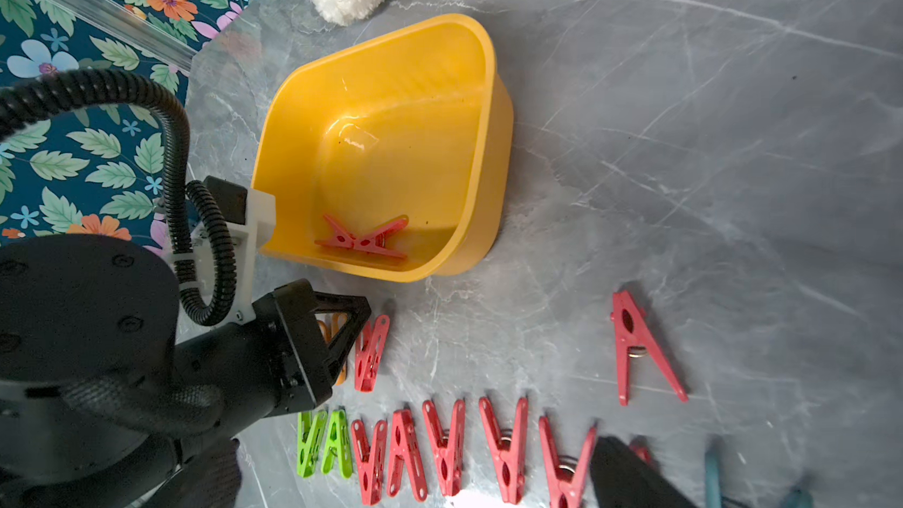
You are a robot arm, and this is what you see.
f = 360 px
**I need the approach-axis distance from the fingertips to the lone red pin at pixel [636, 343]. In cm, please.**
around 8.7 cm

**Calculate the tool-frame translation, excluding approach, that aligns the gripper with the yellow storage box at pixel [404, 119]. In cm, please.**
0.1 cm to the left / 4.3 cm up

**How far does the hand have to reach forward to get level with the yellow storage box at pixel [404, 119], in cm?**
around 27.0 cm

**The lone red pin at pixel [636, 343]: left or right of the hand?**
right

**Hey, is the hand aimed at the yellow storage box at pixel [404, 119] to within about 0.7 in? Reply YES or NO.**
NO

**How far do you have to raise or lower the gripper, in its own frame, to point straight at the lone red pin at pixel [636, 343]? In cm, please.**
3.6 cm down

